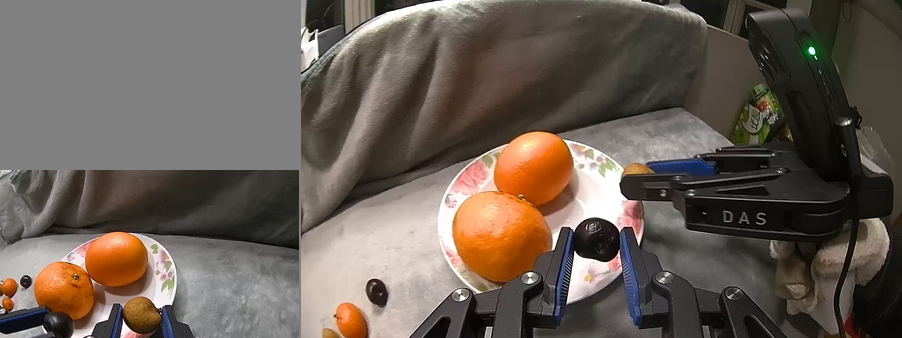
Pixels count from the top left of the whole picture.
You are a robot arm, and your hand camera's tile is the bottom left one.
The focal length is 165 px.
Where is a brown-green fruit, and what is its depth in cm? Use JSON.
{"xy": [142, 315], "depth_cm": 11.0}
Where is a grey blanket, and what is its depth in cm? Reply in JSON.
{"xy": [179, 178], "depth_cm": 18.9}
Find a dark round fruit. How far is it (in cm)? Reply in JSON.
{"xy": [59, 325], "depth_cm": 10.9}
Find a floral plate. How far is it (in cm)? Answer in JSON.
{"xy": [167, 283], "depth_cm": 17.2}
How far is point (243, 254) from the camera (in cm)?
20.1
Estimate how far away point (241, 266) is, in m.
0.191
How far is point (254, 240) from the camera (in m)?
0.209
